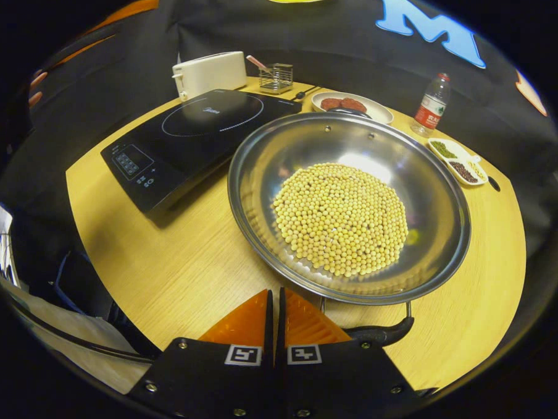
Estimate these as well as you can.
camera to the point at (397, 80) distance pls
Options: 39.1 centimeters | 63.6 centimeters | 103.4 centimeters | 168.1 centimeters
39.1 centimeters

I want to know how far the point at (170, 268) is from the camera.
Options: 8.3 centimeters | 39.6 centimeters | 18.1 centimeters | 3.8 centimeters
18.1 centimeters

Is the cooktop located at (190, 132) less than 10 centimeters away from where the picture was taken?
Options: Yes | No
No

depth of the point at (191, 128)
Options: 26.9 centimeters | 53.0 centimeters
26.9 centimeters

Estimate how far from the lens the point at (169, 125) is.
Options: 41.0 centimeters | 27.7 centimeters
27.7 centimeters

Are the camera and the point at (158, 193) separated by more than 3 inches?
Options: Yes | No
Yes

